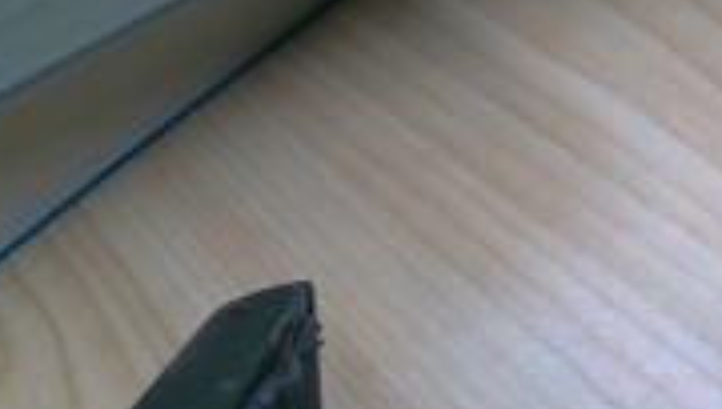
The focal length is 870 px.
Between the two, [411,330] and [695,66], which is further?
[695,66]

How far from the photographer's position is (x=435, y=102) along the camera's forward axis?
0.15 metres

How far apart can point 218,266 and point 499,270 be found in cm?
4.1

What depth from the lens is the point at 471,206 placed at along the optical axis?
135 mm

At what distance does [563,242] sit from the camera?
0.427 ft

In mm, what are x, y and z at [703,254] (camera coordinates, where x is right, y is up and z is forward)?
(52, -7, 127)

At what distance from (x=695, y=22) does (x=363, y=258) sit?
0.259ft

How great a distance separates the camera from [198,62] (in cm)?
14.4

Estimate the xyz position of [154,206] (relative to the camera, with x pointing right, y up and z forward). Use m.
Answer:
(-0.031, -0.001, 0.139)

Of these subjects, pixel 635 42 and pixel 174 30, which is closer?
pixel 174 30

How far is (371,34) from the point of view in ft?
0.52

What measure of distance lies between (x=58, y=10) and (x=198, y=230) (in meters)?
0.04

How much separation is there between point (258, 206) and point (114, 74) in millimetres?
27

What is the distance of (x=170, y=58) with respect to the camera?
0.14 metres

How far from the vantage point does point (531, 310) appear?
0.12m

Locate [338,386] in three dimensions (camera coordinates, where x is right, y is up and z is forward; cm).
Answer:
(-0.3, -2.5, 11.9)

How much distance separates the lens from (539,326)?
12.2 cm

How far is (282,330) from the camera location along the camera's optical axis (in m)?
0.08

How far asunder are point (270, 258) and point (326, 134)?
0.98 inches

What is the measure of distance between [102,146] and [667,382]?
0.09m

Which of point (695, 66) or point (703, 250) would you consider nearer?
point (703, 250)
